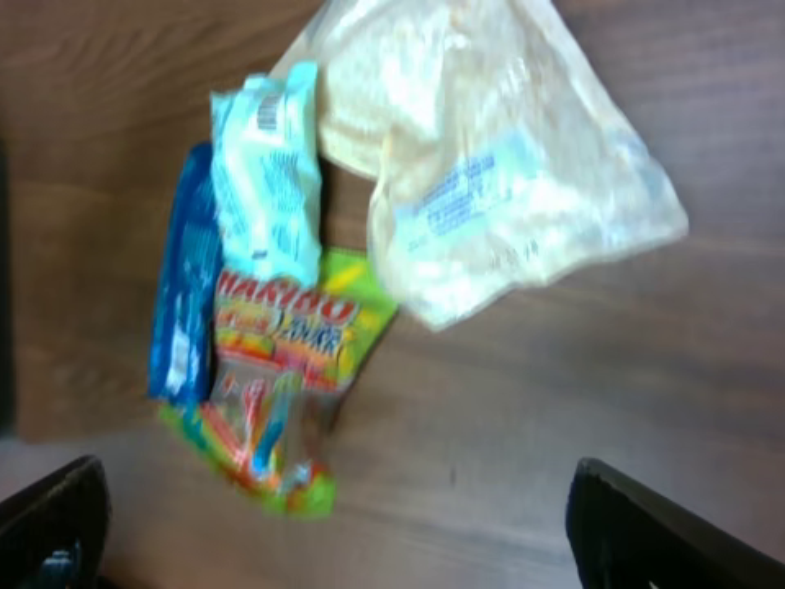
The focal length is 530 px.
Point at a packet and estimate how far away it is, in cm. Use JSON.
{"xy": [265, 162], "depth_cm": 30.4}
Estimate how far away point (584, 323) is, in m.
0.27
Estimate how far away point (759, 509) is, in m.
0.24
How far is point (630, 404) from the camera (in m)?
0.26
